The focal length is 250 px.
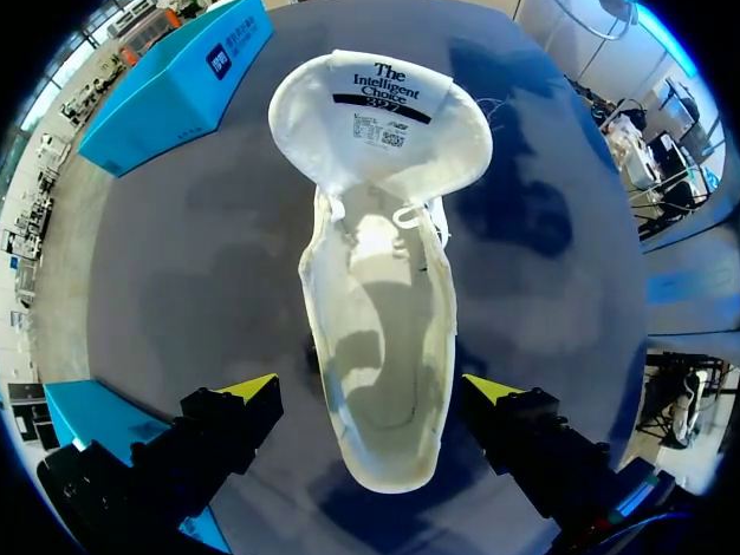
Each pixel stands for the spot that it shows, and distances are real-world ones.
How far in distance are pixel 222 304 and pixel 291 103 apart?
219mm

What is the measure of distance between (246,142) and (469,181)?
294mm

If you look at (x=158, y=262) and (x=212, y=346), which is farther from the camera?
(x=158, y=262)

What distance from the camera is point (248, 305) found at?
0.723ft

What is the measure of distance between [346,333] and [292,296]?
0.202 feet

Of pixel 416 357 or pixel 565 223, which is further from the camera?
pixel 565 223

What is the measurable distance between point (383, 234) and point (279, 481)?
10.82 inches

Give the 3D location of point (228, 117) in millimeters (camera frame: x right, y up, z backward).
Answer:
(-209, 239, -270)

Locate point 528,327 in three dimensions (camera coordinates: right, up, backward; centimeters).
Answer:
(15.4, -4.8, -20.3)

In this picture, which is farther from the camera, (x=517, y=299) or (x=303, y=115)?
(x=517, y=299)

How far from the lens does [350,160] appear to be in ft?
0.37

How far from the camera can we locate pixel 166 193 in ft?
0.83

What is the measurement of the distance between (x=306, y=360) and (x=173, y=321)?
0.574 ft

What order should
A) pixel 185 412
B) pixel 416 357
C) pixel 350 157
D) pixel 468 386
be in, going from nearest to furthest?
pixel 185 412
pixel 468 386
pixel 350 157
pixel 416 357

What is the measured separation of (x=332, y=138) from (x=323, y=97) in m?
0.03

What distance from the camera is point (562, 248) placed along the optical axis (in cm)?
21.4

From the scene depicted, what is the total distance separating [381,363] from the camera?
0.655 feet

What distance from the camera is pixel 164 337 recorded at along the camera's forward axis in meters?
0.22

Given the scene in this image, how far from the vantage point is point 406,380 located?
7.72 inches

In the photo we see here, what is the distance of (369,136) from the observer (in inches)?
3.81

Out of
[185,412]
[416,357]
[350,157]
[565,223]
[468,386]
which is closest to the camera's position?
[185,412]

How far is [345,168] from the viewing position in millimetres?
117

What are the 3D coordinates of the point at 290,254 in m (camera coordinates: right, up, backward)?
(-0.075, 0.022, -0.227)
